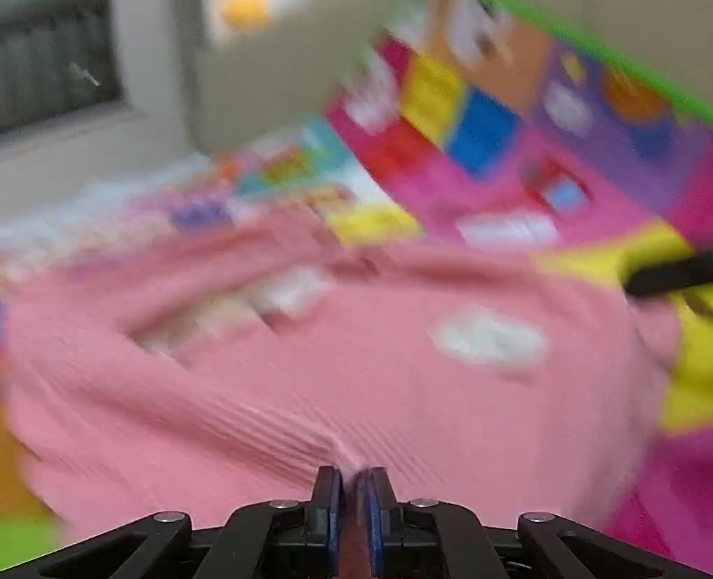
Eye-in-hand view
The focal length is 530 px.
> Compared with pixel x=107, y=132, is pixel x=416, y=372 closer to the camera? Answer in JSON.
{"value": true}
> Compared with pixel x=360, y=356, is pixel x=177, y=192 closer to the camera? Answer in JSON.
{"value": false}
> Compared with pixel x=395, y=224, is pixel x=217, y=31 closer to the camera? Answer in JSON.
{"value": false}
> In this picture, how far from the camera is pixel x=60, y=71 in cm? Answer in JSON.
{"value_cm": 193.2}
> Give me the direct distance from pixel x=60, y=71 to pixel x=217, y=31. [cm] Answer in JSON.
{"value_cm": 105.6}
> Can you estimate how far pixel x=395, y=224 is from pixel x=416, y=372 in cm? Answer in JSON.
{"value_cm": 27.6}
